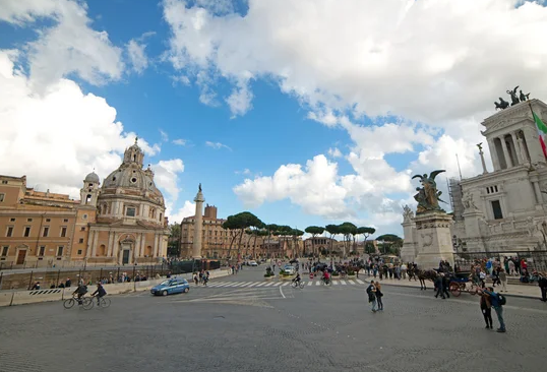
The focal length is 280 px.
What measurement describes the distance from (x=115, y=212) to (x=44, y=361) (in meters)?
64.5

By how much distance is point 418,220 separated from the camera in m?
23.2

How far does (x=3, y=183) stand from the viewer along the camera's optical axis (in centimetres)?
5000

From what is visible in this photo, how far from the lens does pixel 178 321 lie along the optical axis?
39.0 ft

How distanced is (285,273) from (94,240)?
43935mm

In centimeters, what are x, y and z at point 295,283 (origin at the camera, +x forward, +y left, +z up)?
(2433, -190, -847)

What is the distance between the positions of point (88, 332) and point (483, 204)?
178 feet

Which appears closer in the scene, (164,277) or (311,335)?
(311,335)

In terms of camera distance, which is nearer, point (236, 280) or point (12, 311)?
point (12, 311)

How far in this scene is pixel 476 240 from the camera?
32.8 meters

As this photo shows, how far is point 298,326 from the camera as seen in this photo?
10.3 meters

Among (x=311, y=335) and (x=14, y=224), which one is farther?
(x=14, y=224)

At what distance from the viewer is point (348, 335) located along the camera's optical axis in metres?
8.80

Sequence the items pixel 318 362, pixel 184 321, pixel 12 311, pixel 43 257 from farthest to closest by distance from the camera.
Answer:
pixel 43 257 > pixel 12 311 > pixel 184 321 > pixel 318 362

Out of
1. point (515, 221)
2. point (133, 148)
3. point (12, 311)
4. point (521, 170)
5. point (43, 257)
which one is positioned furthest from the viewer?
point (133, 148)

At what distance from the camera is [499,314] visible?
857cm

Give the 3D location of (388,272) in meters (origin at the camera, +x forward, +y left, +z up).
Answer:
(28.67, -11.88, -8.95)

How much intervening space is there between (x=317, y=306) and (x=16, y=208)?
59921 mm

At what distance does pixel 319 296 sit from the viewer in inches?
717

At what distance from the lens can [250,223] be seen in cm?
7369

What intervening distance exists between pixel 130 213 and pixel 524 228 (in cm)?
7106

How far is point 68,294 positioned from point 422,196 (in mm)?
29806

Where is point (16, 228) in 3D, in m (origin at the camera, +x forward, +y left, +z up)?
(48.54, 44.77, -7.35)
